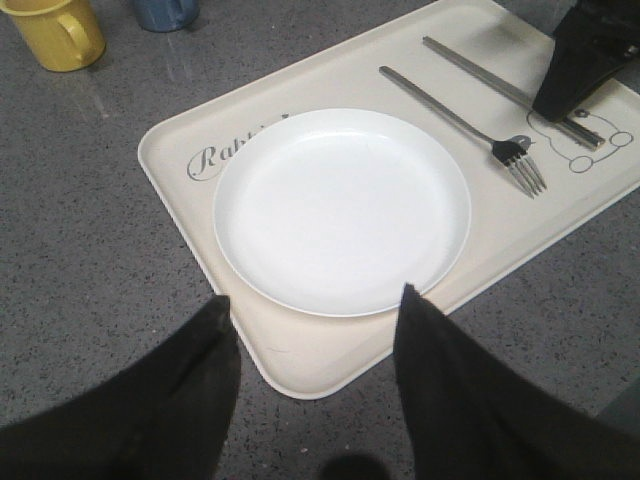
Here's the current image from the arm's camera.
Measured across, the plate comes to 182 millimeters.
In this photo, of the plate and the chopsticks, the one closer to the camera is the plate.
